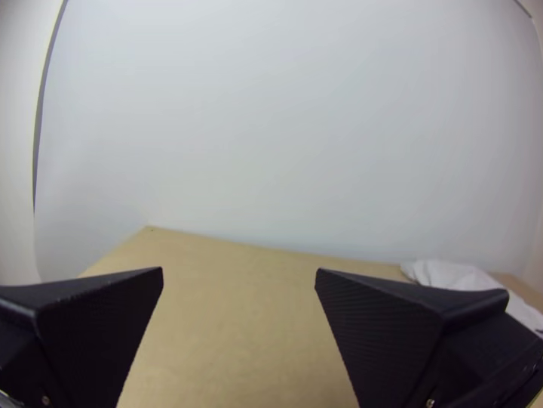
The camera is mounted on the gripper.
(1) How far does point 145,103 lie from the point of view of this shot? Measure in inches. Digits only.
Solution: 20.4
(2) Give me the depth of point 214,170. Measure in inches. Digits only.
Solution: 21.8
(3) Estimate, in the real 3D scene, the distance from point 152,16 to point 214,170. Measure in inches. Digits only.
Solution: 17.1
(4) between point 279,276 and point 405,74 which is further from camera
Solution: point 405,74
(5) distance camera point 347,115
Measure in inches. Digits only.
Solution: 21.7
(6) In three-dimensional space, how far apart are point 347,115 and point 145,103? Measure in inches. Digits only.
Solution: 18.2
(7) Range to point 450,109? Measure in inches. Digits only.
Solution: 22.1
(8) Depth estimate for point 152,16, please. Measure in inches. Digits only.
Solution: 18.5
